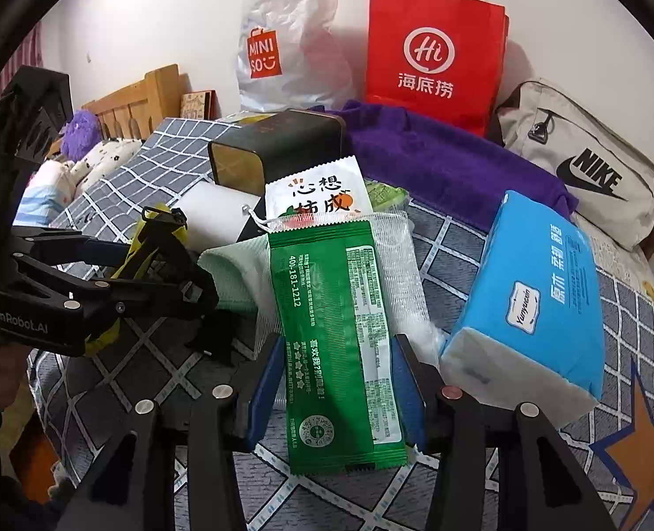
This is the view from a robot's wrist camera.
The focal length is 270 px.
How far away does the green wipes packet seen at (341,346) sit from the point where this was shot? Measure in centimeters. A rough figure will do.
12 cm

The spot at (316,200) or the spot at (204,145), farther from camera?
the spot at (204,145)

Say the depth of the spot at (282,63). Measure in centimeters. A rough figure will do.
37 cm

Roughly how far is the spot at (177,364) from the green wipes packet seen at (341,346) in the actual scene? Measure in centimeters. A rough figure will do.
10 cm

